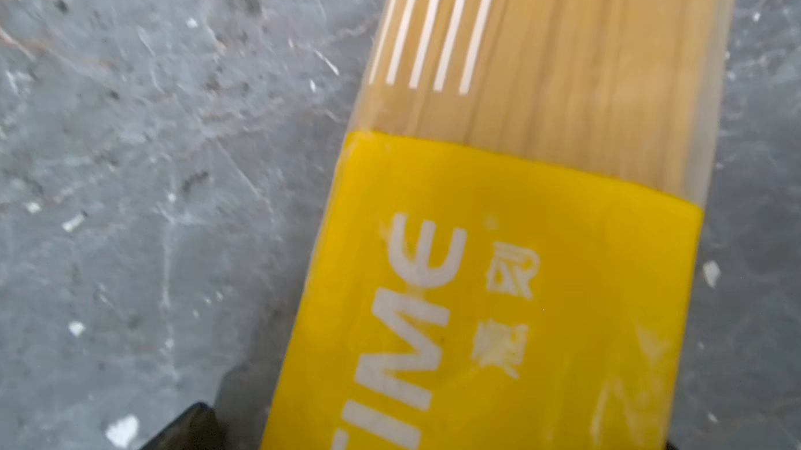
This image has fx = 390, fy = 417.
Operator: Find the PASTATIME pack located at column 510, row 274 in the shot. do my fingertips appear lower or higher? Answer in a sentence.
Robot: The fingertips are lower in the shot.
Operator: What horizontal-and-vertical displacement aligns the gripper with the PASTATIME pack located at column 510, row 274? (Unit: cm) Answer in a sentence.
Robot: Relative to where the gripper currently aims, the PASTATIME pack located at column 510, row 274 lies 2.0 centimeters right and 4.3 centimeters up.
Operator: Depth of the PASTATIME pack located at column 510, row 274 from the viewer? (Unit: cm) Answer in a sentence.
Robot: The camera depth at the PASTATIME pack located at column 510, row 274 is 7.3 centimeters.
